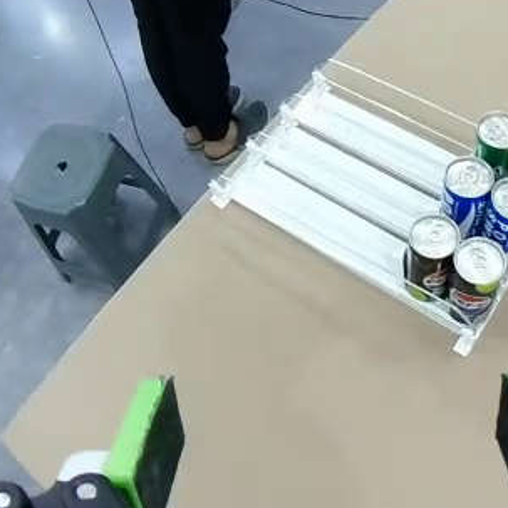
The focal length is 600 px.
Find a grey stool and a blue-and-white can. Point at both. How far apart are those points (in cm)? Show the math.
Grey stool: pixel (72, 175), depth ~ 141.1 cm
Blue-and-white can: pixel (466, 176), depth ~ 60.8 cm
Difference across the image ~ 80.2 cm
Depth difference = 141.1 - 60.8 = 80.3 cm
Distance = sqrt(difference across the image**2 + depth difference**2) = sqrt(80.2**2 + 80.3**2) = 113.5 cm
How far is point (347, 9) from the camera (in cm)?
227.4
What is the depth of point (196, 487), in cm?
58.9
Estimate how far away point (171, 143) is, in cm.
196.7
